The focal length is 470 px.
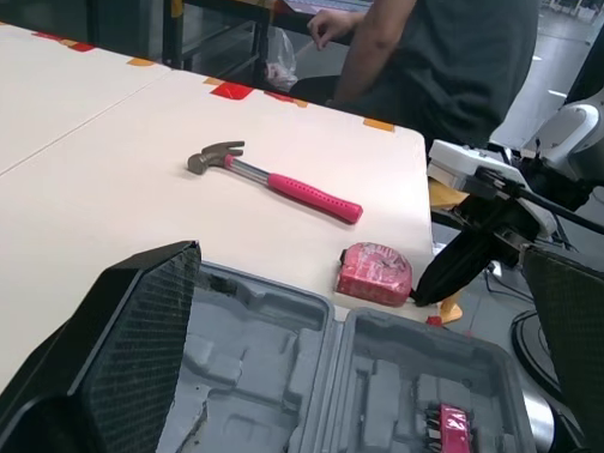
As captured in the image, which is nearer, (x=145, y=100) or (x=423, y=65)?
(x=145, y=100)

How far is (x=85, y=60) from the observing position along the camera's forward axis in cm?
65.3

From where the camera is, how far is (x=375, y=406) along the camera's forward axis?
0.271m

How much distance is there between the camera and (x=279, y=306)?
32.6 centimetres

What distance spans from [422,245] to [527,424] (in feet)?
0.644

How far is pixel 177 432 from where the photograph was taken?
0.777ft

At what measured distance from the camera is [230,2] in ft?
4.094

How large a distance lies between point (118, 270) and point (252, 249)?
30.7 centimetres

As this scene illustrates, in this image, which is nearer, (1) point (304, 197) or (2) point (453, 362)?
(2) point (453, 362)

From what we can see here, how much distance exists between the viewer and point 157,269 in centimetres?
8.0

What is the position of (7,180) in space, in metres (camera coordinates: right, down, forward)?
(-0.244, -0.038, 0.397)

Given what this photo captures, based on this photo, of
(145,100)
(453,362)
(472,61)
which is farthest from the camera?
(472,61)

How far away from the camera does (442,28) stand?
2.845 feet

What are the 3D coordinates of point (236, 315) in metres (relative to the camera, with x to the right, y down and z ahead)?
(-0.042, 0.059, 0.313)

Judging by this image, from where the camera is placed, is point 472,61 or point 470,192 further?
point 472,61

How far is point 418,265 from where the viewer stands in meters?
0.411

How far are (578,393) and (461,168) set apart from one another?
0.837 ft

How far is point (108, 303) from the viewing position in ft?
0.228

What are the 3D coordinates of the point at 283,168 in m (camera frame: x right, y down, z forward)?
(-0.019, -0.063, 0.515)

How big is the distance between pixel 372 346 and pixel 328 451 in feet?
0.284

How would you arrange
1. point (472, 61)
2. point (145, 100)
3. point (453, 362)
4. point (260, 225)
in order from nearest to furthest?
point (453, 362) → point (260, 225) → point (145, 100) → point (472, 61)

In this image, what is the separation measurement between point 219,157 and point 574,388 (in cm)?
43.8

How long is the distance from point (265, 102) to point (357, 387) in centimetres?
47.7
